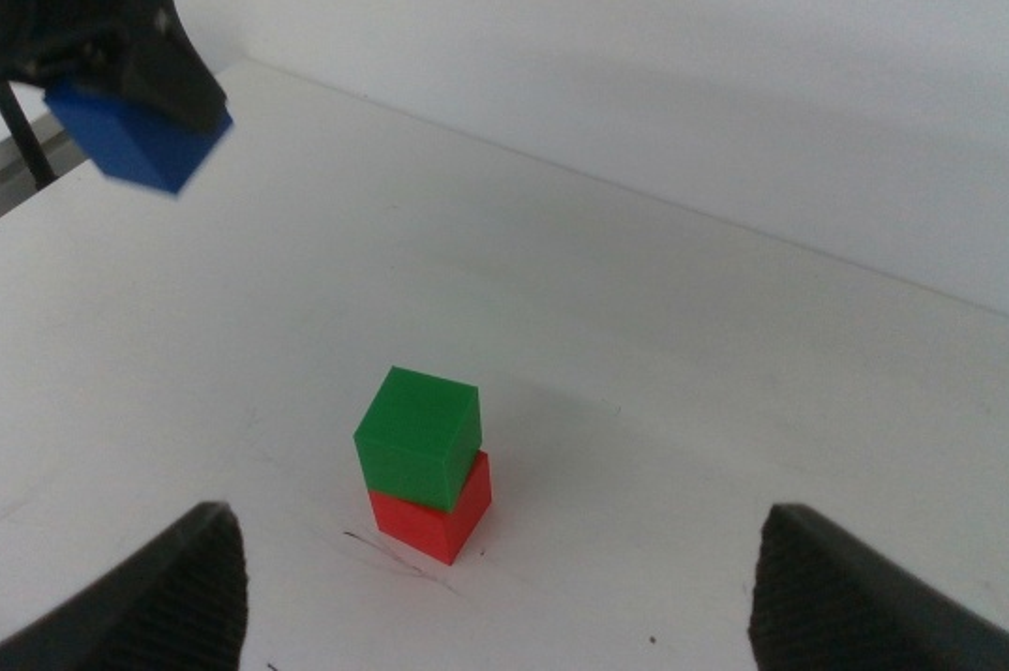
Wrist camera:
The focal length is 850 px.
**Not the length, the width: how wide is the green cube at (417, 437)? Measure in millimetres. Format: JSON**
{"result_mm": 62}

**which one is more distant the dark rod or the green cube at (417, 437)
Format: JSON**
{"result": "dark rod"}

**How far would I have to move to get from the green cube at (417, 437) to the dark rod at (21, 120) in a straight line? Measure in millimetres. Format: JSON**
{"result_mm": 614}

